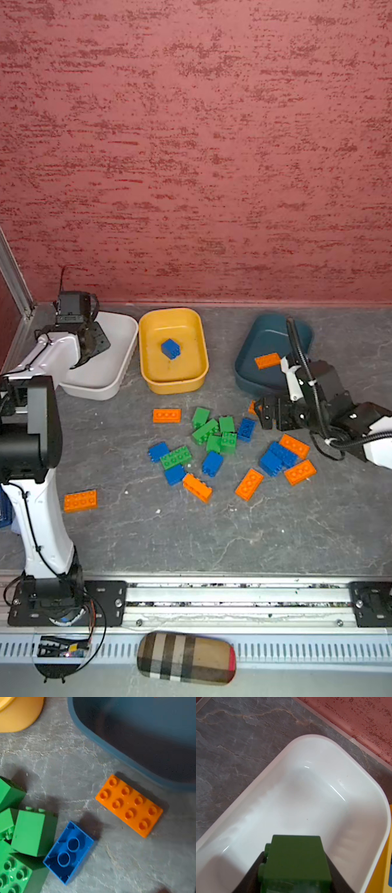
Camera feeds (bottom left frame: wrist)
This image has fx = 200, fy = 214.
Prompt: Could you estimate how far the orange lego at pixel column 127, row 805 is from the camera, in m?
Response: About 0.21 m

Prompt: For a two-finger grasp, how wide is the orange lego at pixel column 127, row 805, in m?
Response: About 0.03 m

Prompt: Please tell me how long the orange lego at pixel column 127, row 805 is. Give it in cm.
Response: About 6 cm

